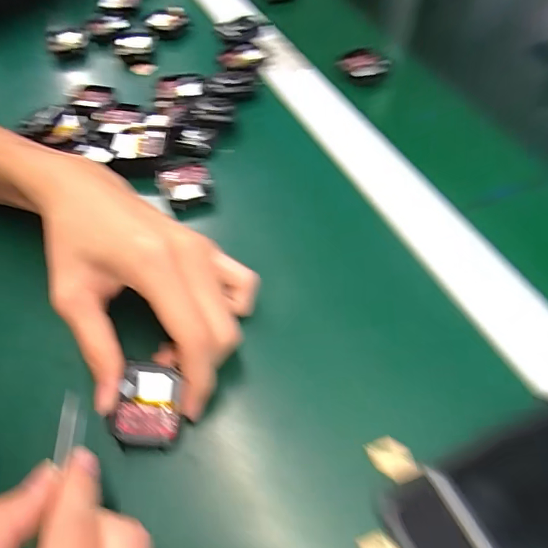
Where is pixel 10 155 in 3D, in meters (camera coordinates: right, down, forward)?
(-0.169, -0.073, 0.267)

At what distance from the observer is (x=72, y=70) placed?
46.7 centimetres

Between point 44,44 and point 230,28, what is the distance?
0.200m

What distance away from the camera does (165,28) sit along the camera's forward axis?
0.483m

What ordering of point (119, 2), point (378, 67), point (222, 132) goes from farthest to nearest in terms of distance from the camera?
point (119, 2), point (378, 67), point (222, 132)

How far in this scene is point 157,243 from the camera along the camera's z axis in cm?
20.8

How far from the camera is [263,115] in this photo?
1.262ft

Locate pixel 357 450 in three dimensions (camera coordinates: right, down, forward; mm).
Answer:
(46, 102, 243)

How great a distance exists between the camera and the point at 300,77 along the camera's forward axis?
44.5 cm

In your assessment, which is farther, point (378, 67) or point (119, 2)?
point (119, 2)

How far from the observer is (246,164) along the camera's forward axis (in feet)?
1.206

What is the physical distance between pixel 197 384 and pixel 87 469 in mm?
68

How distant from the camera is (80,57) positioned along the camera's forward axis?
466mm

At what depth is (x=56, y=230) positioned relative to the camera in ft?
0.752

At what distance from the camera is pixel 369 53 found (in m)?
0.449

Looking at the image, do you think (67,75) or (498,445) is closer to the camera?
(498,445)

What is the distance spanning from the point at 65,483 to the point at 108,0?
54.6cm

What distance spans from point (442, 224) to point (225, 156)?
0.575ft

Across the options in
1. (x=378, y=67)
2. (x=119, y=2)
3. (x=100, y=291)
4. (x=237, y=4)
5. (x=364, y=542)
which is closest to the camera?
(x=364, y=542)

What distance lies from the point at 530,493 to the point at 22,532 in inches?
8.69

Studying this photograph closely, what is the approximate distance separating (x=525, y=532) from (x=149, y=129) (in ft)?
1.156

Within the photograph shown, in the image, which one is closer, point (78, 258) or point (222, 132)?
point (78, 258)

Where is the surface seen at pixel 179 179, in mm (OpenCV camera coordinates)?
(-76, -70, 341)
